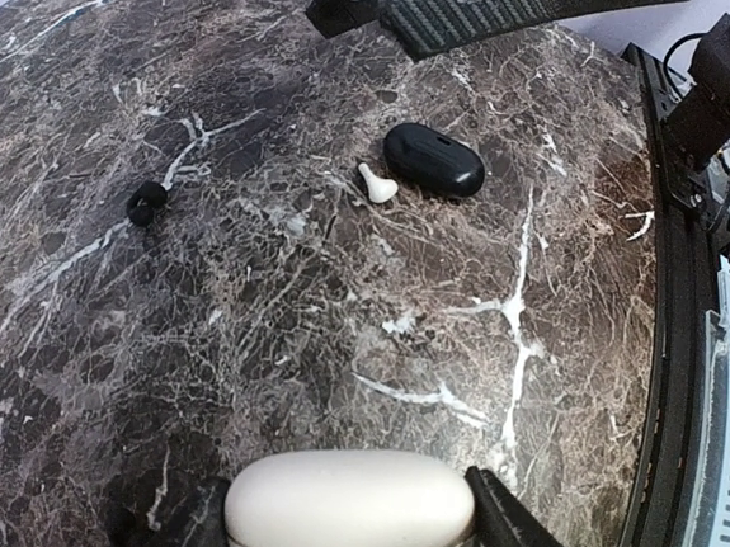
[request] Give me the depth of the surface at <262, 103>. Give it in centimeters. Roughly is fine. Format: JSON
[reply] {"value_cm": 28}
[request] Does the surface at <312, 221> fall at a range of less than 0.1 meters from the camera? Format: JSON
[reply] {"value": false}
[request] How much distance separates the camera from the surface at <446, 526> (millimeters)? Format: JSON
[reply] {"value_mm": 72}
